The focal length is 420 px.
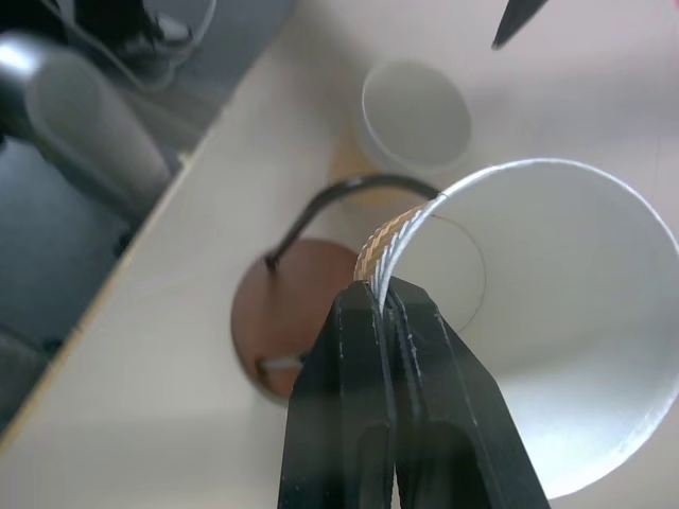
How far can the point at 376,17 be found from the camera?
364 millimetres

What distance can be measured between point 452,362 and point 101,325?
23.5 cm

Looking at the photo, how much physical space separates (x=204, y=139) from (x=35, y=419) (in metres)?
0.19

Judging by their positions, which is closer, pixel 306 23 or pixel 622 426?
pixel 622 426

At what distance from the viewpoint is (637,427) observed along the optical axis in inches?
3.59

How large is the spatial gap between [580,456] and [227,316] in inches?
8.24

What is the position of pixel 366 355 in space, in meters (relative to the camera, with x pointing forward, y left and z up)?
(0.066, -0.005, -0.016)

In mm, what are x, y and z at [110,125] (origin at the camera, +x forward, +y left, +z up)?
(402, 217, 126)

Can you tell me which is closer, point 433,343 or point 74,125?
point 433,343

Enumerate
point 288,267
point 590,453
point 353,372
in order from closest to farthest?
point 353,372 → point 590,453 → point 288,267

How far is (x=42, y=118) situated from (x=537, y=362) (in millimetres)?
417

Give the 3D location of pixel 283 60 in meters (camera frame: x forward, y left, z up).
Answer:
(0.321, 0.040, 0.150)

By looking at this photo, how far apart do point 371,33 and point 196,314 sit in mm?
274

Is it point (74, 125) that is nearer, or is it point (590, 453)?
point (590, 453)

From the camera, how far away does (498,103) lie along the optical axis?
0.38 m

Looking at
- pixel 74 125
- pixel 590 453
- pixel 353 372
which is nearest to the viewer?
pixel 353 372

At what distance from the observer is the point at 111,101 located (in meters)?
0.40

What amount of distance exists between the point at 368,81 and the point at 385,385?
0.677 ft

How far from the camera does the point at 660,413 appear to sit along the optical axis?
3.54 inches

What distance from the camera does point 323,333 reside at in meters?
0.07

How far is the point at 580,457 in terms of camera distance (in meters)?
0.09

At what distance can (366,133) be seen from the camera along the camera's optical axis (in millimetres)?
226

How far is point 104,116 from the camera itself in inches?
15.54
